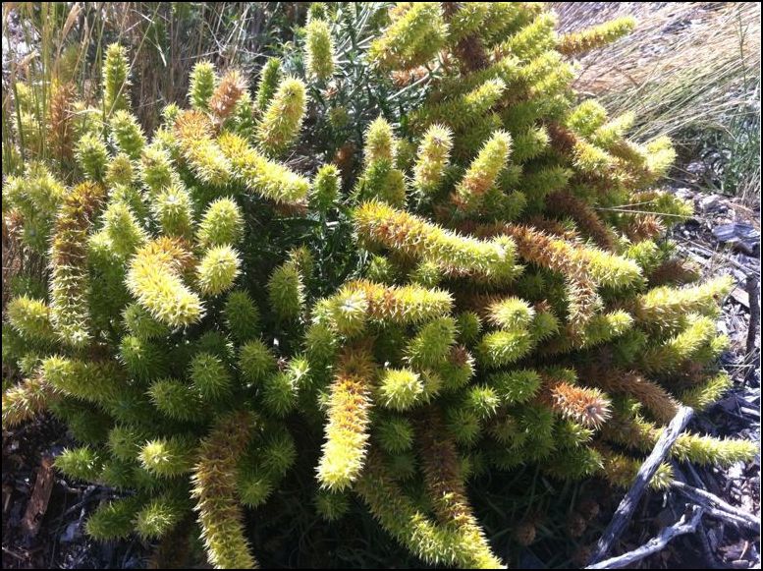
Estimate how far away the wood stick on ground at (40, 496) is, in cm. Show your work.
Endpoints: (51, 458), (28, 536)
Actual size ≈ 7.7 cm
Apparent size = sqrt((51 - 28)^2 + (536 - 458)^2) = 81 px
Focal length ≈ 730 px
Distance from the camera = focal length * actual size / apparent size = 730 * 7.7 / 81 = 69.4 cm
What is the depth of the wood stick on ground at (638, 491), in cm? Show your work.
Endpoints: (688, 406), (590, 567)
Actual size ≈ 16.1 cm
Apparent size = sqrt((688 - 590)^2 + (567 - 406)^2) = 188 px
Distance from the camera = focal length * actual size / apparent size = 730 * 16.1 / 188 = 62.5 cm
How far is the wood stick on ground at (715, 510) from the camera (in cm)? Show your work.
Endpoints: (670, 484), (760, 529)
Actual size ≈ 9.1 cm
Apparent size = sqrt((760 - 670)^2 + (529 - 484)^2) = 101 px
Distance from the camera = focal length * actual size / apparent size = 730 * 9.1 / 101 = 65.8 cm
